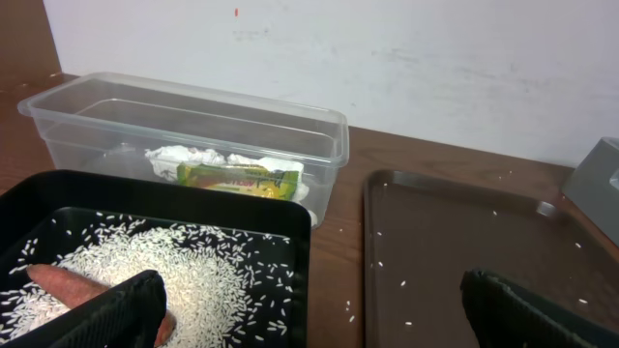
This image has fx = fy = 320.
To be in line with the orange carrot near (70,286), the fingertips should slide 17.7 centimetres left.
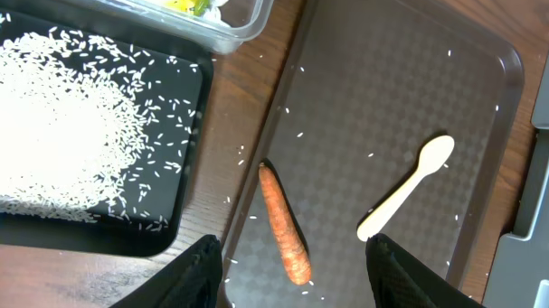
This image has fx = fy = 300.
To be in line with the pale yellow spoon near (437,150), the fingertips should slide 17.7 centimetres right.
